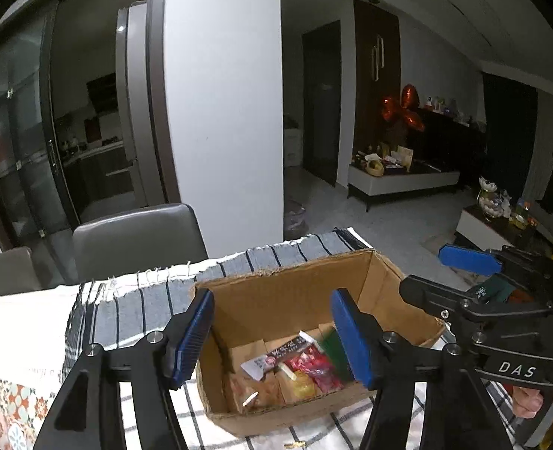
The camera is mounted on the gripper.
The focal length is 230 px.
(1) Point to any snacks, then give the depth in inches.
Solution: column 298, row 369, 10.4 in
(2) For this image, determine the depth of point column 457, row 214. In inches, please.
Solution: 87.7
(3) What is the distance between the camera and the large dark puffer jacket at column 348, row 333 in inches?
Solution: Not in frame
